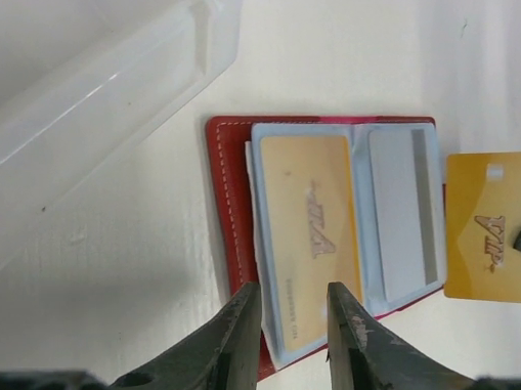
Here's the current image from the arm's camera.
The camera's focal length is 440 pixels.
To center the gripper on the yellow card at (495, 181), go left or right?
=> right
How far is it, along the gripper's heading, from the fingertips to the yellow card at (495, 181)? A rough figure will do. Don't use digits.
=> ten centimetres
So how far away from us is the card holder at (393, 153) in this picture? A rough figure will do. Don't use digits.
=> twenty-three centimetres
